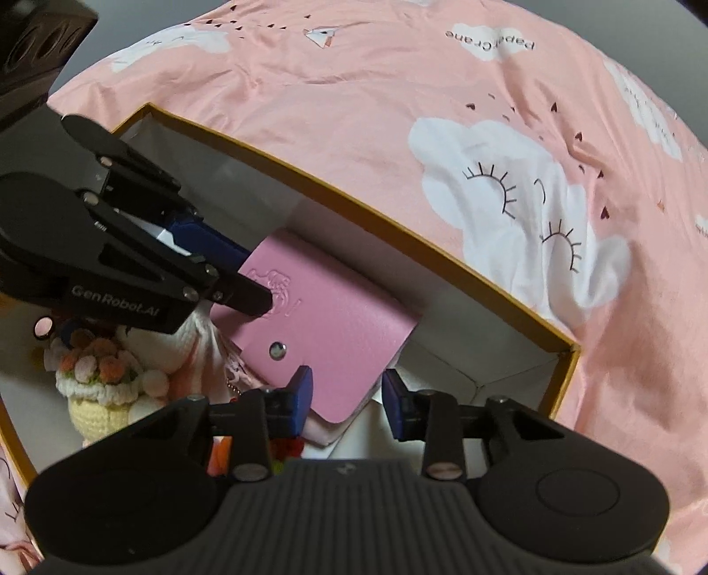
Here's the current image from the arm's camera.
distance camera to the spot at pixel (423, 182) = 0.256 m
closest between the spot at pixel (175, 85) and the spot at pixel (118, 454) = the spot at pixel (118, 454)
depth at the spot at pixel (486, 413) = 0.084 m
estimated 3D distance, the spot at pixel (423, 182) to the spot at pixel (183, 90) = 0.281 m
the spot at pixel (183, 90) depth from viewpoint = 0.282 m
